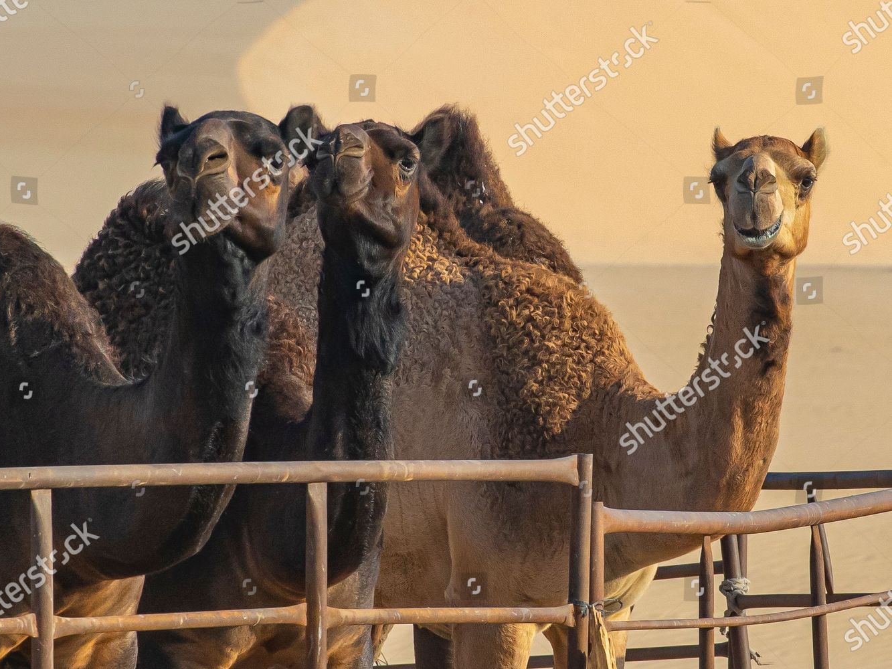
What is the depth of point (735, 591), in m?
10.79
